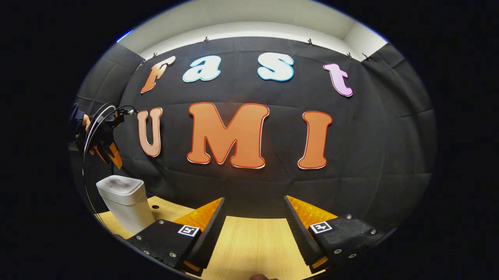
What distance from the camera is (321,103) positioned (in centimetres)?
48.4

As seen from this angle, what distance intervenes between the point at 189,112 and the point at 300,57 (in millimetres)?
677

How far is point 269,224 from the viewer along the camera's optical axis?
54.6 cm

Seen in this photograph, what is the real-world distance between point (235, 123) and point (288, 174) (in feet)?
1.117

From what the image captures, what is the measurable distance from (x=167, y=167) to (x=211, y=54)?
30.57 inches

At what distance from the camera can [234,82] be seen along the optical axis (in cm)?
50.9

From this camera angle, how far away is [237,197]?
1.830 ft

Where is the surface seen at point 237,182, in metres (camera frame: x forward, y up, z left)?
(0.538, -0.205, 0.055)

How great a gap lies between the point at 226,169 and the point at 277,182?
23.6 centimetres

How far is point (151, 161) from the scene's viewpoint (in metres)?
0.556

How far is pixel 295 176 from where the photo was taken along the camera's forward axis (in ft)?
1.687

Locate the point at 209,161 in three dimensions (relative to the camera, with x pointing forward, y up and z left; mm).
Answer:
(526, -93, 183)

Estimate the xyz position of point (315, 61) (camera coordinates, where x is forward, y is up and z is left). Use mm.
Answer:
(484, 520, -371)

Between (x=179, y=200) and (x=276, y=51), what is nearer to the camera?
(x=276, y=51)

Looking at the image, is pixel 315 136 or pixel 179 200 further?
pixel 179 200

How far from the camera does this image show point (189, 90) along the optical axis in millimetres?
523

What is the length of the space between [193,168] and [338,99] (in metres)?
0.822

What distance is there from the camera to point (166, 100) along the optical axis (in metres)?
0.529

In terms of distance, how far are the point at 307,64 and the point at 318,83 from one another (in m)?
0.150

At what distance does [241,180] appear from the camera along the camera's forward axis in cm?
53.3
